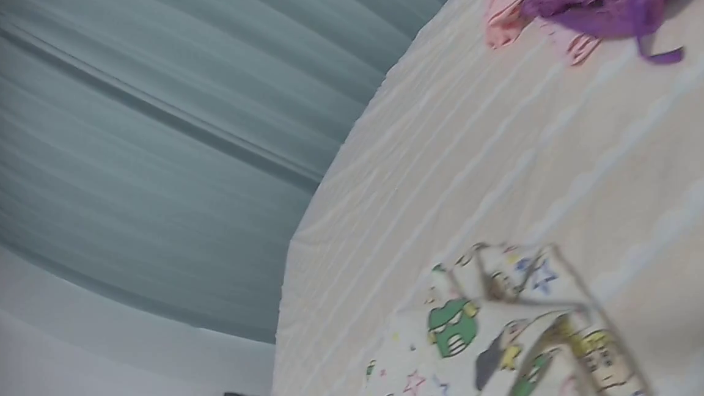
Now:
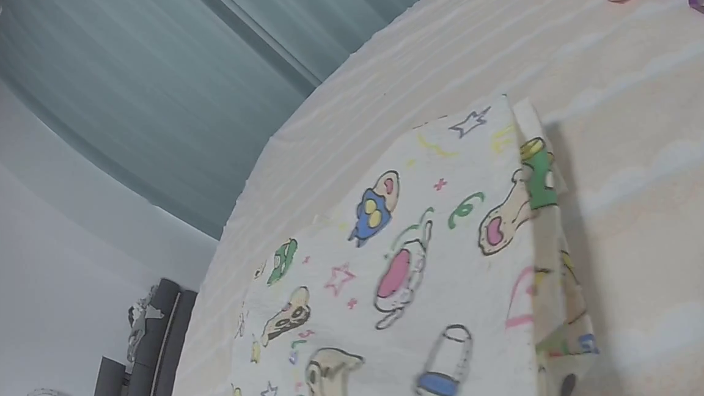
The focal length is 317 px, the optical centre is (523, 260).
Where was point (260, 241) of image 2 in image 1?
[325, 349]
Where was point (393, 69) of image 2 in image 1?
[393, 163]
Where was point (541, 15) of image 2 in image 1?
[512, 91]
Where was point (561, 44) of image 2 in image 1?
[542, 125]
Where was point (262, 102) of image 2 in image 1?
[270, 211]
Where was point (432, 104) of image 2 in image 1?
[447, 202]
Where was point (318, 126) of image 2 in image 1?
[339, 228]
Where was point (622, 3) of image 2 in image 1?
[580, 66]
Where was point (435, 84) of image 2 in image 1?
[442, 180]
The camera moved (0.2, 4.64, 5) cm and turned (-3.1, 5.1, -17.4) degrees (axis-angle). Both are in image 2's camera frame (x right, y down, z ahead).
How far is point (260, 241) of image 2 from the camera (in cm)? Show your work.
Match in image 1: (325, 349)
Lens distortion: too large to triangulate
Estimated depth ≈ 44.7 cm
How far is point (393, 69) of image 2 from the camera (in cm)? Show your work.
Match in image 1: (393, 163)
Lens distortion: too large to triangulate
Estimated depth ≈ 47.7 cm
